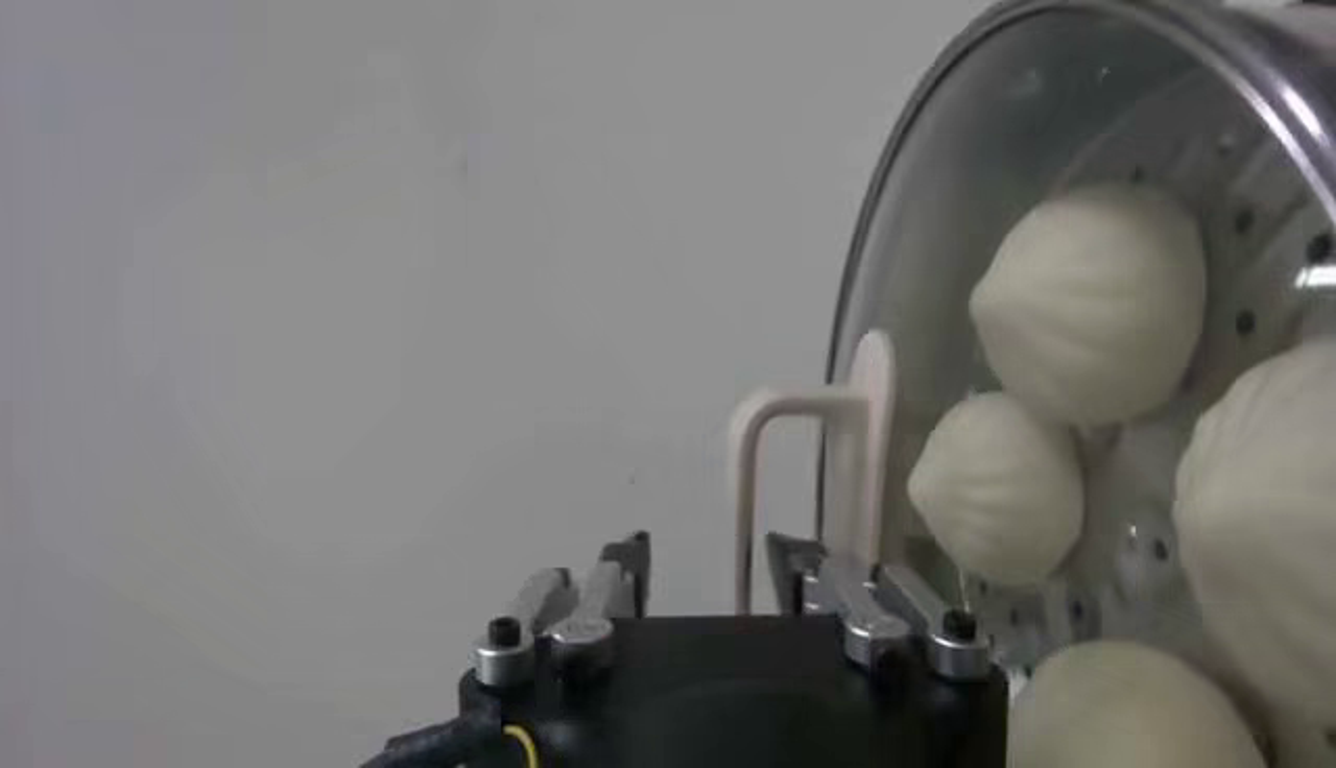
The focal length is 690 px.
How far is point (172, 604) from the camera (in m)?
0.519
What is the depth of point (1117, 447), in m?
0.233
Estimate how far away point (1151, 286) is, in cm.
20.0
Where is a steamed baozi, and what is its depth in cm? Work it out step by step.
Pixel: (1088, 303)
Edge pixels: (1060, 198), (1132, 416)
Size in pixels = √((1132 - 1060)² + (416 - 198)²) = 230 px
Physical size ≈ 7.3 cm
Distance = focal length × physical size / size in pixels = 690 × 7.3 / 230 = 21.9 cm
